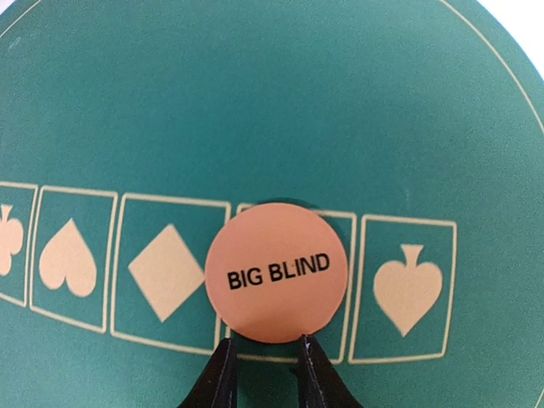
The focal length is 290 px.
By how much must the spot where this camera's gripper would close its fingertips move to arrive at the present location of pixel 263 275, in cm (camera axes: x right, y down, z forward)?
(-0.2, -2.8, 0.0)

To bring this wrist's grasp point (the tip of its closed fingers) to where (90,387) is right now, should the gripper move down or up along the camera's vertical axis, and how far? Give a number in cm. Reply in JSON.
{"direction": "down", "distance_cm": 2.6}

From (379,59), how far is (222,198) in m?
0.09

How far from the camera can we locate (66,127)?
110 mm

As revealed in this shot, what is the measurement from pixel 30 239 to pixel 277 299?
0.11 meters

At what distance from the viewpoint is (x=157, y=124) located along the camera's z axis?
0.358ft

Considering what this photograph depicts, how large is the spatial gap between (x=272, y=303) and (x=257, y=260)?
0.050ft

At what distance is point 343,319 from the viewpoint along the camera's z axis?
9.7 centimetres

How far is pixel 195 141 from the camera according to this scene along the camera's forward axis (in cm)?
10.8

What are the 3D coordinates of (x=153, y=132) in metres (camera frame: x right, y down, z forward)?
(-0.044, -0.028, 0.109)

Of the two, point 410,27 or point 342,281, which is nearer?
point 342,281

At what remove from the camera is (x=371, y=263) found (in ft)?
0.33

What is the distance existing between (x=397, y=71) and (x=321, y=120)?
0.153ft

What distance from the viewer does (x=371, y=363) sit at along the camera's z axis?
9.4 cm

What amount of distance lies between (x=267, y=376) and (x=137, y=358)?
5.0 centimetres

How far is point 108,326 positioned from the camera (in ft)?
0.31

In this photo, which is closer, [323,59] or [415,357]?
[415,357]

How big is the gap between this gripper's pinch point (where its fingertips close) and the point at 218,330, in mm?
19

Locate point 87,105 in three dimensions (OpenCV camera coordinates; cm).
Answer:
(-8.1, -4.3, 11.1)

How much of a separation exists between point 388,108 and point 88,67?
0.14m

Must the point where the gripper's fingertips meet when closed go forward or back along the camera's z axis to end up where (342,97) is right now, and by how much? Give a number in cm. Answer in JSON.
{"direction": "forward", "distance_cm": 1.8}

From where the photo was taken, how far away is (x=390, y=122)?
0.360ft

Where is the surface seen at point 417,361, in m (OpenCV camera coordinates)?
(0.060, 0.063, 0.093)

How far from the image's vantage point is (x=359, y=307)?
0.10 metres
